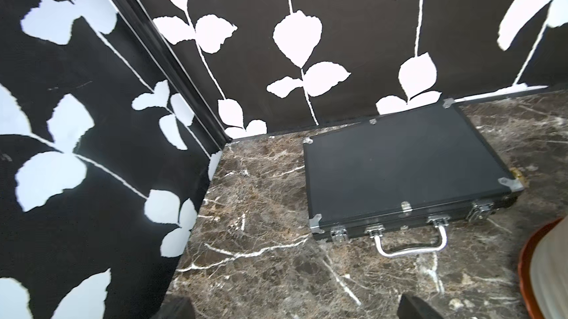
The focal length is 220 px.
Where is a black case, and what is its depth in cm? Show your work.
Location: (400, 170)
Endpoints: (401, 112), (419, 225)
Apparent span = sqrt((419 - 401)^2 + (225 - 112)^2) = 114 px
Real span: about 20.8 cm
Distance from the camera = focal length * real span / apparent span = 220 * 20.8 / 114 = 40.1 cm
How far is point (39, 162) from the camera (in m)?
0.311
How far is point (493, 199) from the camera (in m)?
0.306
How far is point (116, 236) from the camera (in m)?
0.394
